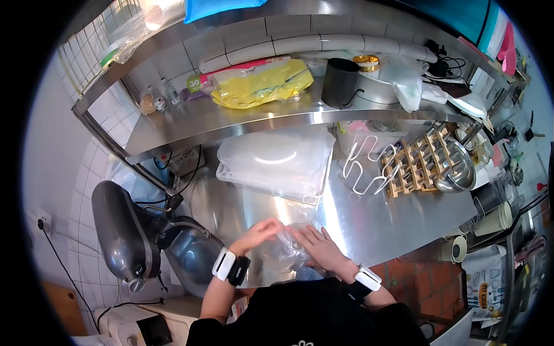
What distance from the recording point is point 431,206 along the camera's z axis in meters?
0.677

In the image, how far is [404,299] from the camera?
1004 mm

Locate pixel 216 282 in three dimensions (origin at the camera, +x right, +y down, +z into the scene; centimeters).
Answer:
(-16.7, 22.1, 31.6)

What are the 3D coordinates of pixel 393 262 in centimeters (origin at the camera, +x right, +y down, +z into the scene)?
(79.7, 63.6, 113.7)

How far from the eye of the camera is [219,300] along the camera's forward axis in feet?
0.962

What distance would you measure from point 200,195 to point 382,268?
138.3 centimetres

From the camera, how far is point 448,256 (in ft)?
2.421

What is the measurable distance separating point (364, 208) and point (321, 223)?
2.480ft

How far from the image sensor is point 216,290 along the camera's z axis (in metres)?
0.304

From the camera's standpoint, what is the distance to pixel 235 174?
1.886 feet

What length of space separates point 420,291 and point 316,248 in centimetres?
138.9

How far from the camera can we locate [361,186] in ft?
2.172

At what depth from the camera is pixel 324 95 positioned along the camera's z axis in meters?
0.375

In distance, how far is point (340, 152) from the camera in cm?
71.1

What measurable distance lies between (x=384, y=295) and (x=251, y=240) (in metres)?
0.348

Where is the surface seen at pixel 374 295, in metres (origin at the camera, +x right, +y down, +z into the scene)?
(0.189, 0.263, 0.317)

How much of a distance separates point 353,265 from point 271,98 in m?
0.435
